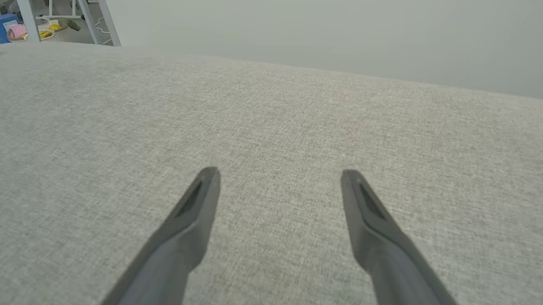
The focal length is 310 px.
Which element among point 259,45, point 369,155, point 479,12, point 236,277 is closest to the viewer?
point 236,277

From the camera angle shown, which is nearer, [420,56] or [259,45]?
[420,56]

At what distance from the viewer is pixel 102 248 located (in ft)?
0.428

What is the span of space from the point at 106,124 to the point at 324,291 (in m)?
0.180

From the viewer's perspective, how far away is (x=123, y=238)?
0.134 m

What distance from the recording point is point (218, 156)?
0.575 feet

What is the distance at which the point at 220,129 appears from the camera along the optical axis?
19.8 centimetres

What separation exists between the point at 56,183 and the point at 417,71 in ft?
1.536

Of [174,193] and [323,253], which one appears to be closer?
[323,253]

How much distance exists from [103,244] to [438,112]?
219 millimetres

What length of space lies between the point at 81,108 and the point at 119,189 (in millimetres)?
112

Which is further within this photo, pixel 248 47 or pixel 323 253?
pixel 248 47

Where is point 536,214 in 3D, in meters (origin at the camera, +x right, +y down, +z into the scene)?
(0.120, 0.028, 0.136)

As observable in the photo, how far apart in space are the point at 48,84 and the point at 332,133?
260 millimetres

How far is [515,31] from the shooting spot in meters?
0.377

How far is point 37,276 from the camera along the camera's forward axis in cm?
12.1

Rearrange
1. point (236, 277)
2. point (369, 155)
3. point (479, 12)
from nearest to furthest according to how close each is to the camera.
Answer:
point (236, 277)
point (369, 155)
point (479, 12)

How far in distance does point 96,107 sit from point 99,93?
27 millimetres

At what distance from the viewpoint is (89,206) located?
0.149 m

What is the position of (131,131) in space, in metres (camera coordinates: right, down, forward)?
(-0.093, -0.014, 0.201)

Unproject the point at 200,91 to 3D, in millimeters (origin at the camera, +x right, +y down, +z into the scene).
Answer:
(-58, -49, 247)

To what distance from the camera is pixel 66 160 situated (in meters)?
0.180

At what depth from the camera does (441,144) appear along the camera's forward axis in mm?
181
